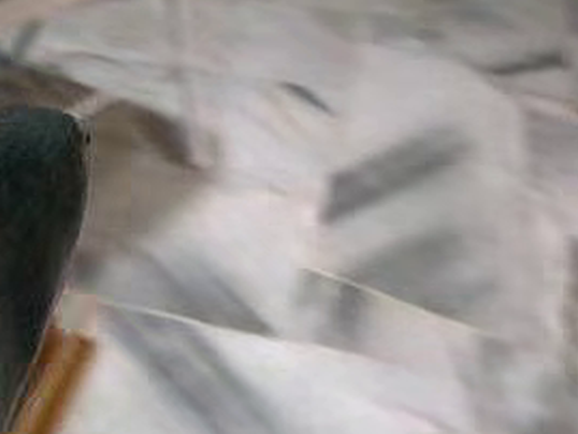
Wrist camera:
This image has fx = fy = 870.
In this picture, how far from the camera is the point at 325,331 (m)? Number only.
Answer:
1.132
Tell me the distance from the viewpoint to the point at 160,310. [m] Number only.
Answer:
1.124
Guess how far the point at 224,351 is from the lens. [m] Number only.
Answer:
1.089
Depth estimate for the point at 430,351, please. [m] Number only.
Answer:
1.131
Of the two, the point at 99,415 and the point at 506,284, which is closest to the camera?
Answer:
point at 99,415
What depth would a depth sensor at the camera report for the point at 235,428 (m)? Number only.
Answer:
1.014
How far is the point at 325,331 from the point at 99,415 (m)? Number only.
Answer:
0.299
